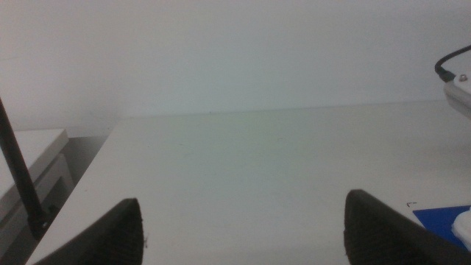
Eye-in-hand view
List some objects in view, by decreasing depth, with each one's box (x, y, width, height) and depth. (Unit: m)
- white cabinet: [0, 130, 74, 127], 0.560 m
- black pole: [0, 99, 51, 141], 0.439 m
- blue mat: [413, 205, 57, 45], 0.352 m

